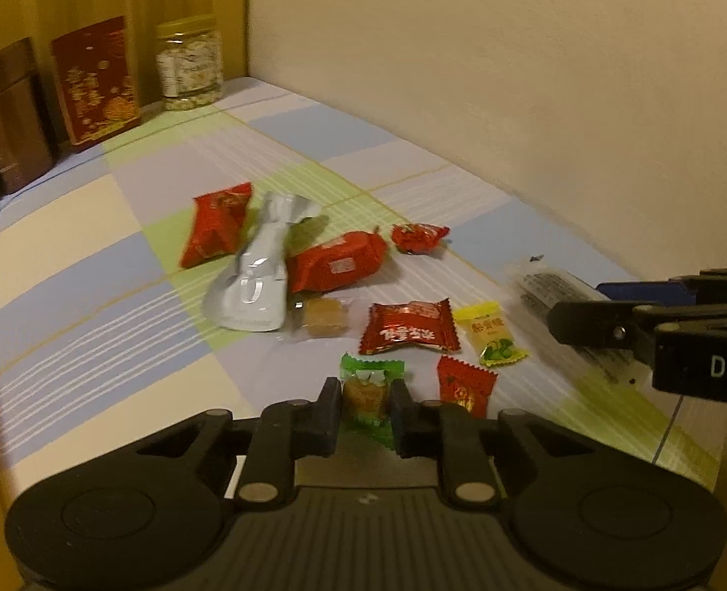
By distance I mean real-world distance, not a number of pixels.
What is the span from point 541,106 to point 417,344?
0.241 metres

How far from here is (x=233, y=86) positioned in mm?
532

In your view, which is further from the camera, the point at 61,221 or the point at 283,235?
the point at 61,221

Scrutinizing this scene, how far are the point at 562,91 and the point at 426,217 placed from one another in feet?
0.554

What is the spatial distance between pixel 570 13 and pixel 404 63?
199 mm

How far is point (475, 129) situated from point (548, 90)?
3.67 inches

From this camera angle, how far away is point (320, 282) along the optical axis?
0.220 meters

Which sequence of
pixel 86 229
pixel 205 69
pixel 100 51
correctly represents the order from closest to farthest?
pixel 86 229 < pixel 100 51 < pixel 205 69

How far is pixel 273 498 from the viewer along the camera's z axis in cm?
5.9

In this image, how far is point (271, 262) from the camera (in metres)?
0.213

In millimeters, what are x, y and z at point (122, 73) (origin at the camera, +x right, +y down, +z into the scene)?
(-324, -297, 352)

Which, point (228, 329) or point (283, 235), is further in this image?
point (283, 235)

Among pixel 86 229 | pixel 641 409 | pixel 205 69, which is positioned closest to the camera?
pixel 641 409

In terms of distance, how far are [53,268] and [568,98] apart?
0.459m

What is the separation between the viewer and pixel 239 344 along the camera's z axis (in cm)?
20.2

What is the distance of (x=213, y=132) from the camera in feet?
1.305

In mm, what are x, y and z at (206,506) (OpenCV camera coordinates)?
(-28, 37, 53)

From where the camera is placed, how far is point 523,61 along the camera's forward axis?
0.259 metres

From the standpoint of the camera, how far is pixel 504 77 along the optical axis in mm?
283

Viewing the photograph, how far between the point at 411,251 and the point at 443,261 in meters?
0.025

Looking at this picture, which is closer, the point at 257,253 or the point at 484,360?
the point at 484,360

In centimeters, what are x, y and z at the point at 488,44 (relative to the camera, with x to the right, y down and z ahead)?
(11.6, -23.3, 27.3)

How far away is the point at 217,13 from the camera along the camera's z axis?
45.4cm
